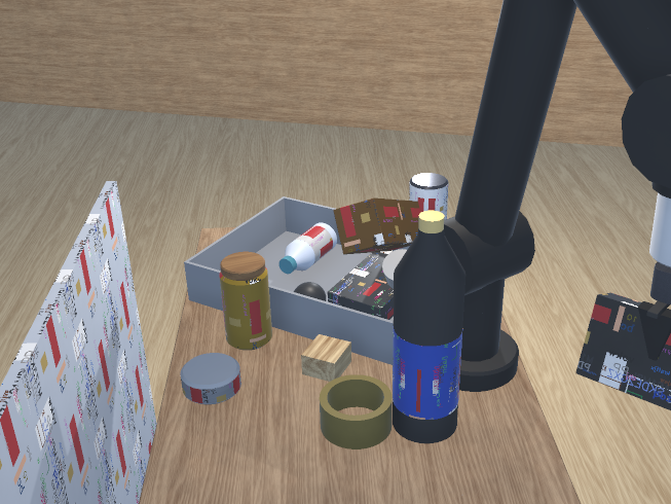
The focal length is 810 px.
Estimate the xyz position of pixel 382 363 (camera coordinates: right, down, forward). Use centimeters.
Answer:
(7.1, 16.8, 123.0)

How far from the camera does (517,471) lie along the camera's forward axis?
1022 millimetres

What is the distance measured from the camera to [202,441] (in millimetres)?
1086

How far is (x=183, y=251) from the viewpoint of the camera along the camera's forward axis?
113.20 inches

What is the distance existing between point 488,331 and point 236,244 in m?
0.533

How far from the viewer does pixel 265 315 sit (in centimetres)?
125.1

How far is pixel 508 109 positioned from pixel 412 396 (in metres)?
0.377

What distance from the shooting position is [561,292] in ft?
8.422

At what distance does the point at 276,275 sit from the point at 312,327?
0.217 metres

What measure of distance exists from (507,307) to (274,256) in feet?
3.852

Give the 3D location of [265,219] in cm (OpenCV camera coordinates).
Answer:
(-13.3, -6.2, 154.9)

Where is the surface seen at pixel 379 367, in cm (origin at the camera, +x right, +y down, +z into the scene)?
(6.6, 17.3, 122.1)

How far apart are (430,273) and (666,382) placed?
285 millimetres

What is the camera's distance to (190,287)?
4.558 feet

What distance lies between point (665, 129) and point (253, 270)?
638 millimetres

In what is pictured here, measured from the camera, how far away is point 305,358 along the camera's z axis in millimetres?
1194

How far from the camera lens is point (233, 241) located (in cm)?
147.3

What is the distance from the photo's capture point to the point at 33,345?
43.65 inches
